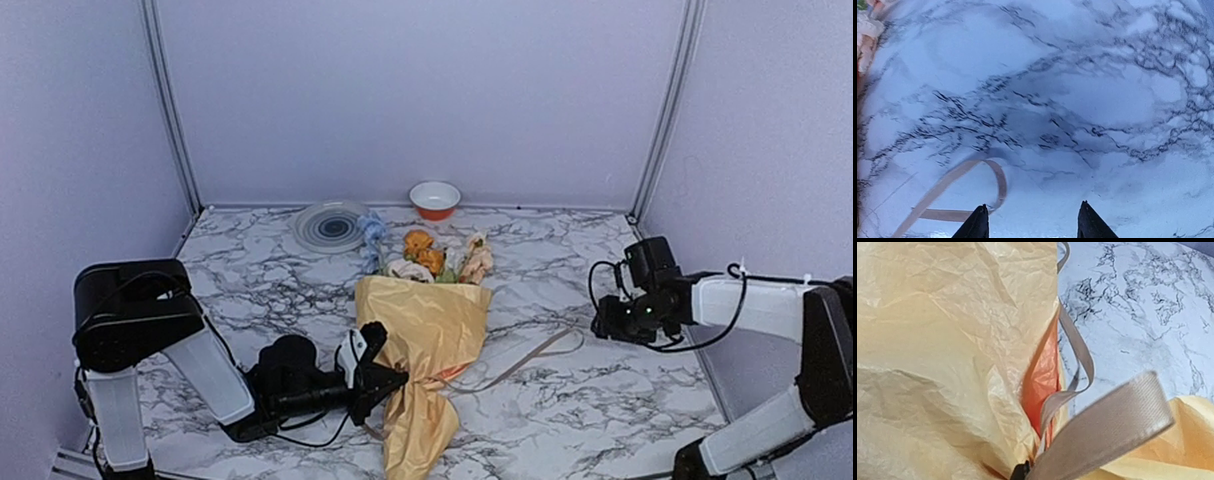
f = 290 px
Operator: Tell me which way, left or right, the TCP should go for the ribbon near x=1109, y=434. Tell me briefly.
Robot: Right, I think.
